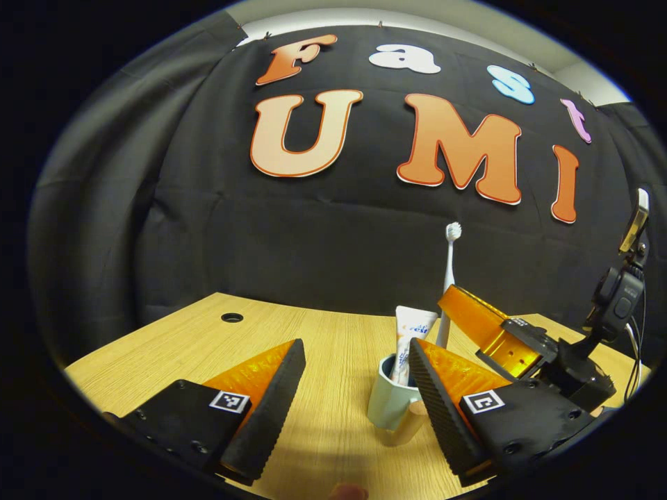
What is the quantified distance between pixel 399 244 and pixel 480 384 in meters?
0.516

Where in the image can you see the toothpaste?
[413,321]

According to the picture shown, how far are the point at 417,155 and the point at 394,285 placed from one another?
1.339 feet

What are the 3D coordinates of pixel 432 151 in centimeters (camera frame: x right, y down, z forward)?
(26.1, -30.7, 50.5)

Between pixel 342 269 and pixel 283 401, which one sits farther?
pixel 342 269

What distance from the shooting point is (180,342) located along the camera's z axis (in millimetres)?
366

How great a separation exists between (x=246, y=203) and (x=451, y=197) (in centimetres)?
59.0

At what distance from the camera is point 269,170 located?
596 millimetres

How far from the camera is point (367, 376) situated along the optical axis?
1.135ft

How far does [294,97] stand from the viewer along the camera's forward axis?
1.829 ft

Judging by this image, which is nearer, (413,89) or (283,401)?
(283,401)

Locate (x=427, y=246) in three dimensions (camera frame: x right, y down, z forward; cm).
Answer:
(25.1, -1.0, 55.6)

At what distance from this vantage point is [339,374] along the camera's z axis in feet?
1.143

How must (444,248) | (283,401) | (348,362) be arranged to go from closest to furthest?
(283,401), (348,362), (444,248)

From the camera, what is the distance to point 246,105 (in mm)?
600

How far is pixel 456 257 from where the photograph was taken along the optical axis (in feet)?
1.814

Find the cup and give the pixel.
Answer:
(388,406)

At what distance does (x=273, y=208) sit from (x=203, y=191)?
0.284 meters

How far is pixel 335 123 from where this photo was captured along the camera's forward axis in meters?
0.542
